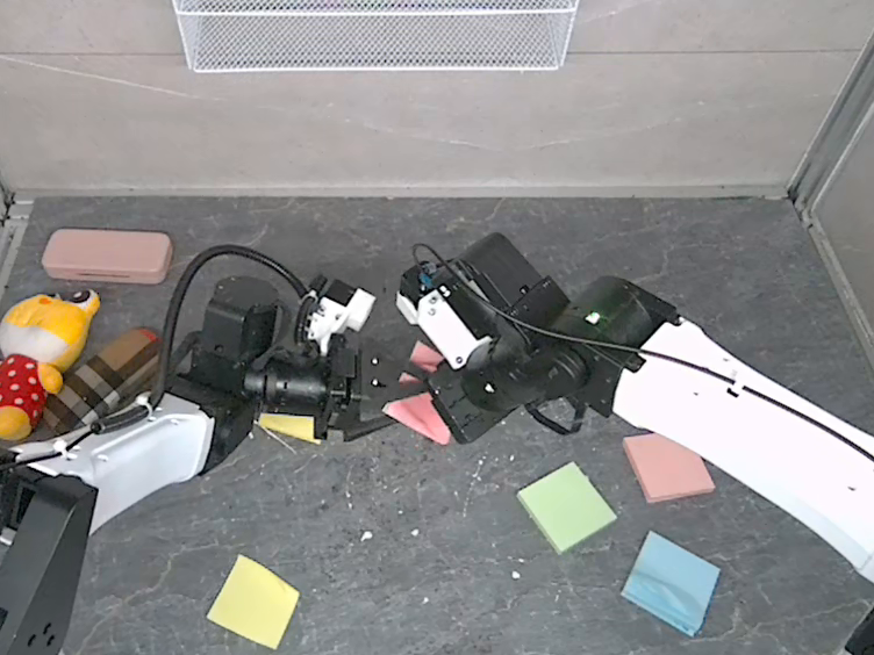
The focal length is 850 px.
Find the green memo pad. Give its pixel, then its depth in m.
(566, 506), 0.927 m
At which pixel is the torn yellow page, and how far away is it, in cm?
(253, 602), 86.7 cm
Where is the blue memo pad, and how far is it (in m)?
(678, 585), 0.866 m
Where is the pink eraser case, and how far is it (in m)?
(137, 257), 1.126 m
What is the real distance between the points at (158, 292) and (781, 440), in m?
0.821
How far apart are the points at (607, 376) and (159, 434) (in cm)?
31.3
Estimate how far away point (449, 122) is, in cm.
118.0
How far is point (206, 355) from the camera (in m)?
0.726
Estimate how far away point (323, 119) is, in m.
1.171
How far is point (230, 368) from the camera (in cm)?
71.8
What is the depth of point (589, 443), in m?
0.983
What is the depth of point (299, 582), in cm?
87.7
